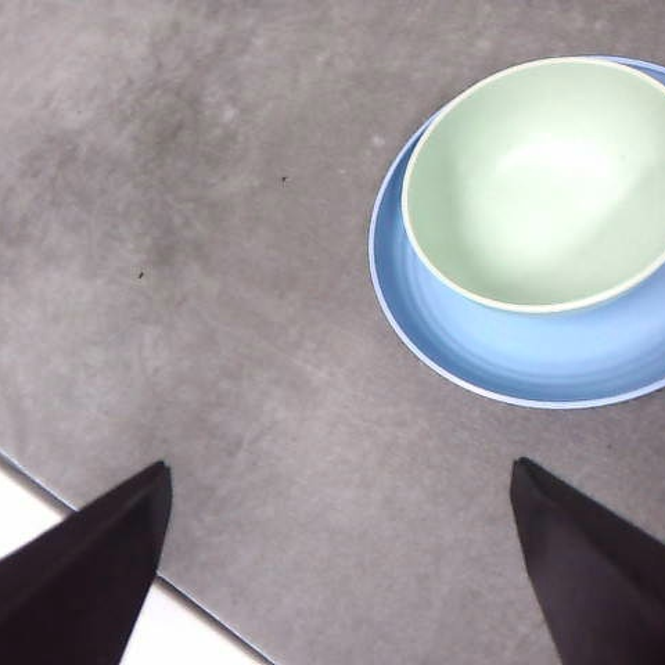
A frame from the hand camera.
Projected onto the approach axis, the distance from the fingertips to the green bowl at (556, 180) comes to 27 cm.
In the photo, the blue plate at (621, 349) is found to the right of the gripper.
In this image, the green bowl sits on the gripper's right.
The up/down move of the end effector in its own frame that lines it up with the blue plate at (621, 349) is 5 cm down.
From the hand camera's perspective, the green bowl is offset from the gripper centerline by 2 cm up.
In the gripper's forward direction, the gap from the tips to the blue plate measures 19 cm.
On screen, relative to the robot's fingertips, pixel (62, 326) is higher.
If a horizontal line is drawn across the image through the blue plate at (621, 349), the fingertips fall below it.
